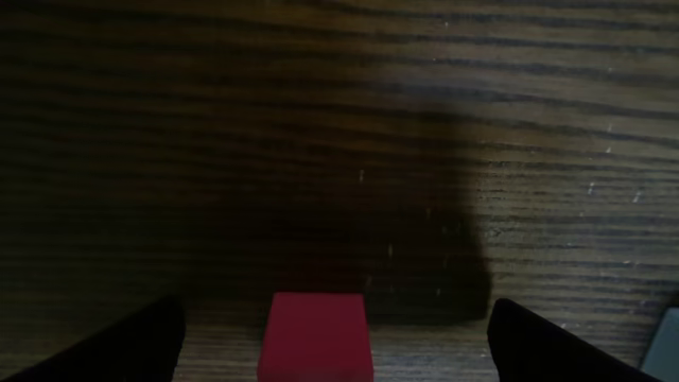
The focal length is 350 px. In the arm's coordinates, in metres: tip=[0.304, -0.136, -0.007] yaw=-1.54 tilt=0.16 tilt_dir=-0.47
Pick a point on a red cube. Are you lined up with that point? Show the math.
Red cube: at (316, 340)
Spot straight below the gripper: (332, 319)
Gap right in the picture: about -0.004 m
Gap up in the picture: about 0.003 m
Picture right, in the arm's axes = (cos(yaw), sin(yaw)) = (cos(-1.54), sin(-1.54)) = (0.031, -1.000)
Picture up, in the arm's axes = (-sin(yaw), cos(yaw)) = (1.000, 0.031)
Move = gap right * picture right + gap up * picture up = -0.004 * (0.031, -1.000) + 0.003 * (1.000, 0.031) = (0.003, 0.004) m
Target = tip + move = (0.304, -0.136) + (0.003, 0.004) = (0.307, -0.132) m
Distance to move = sqrt(0.003^2 + 0.004^2) = 0.005 m
Lined up (within 0.02 m)? 0.005 < 0.02, so yes
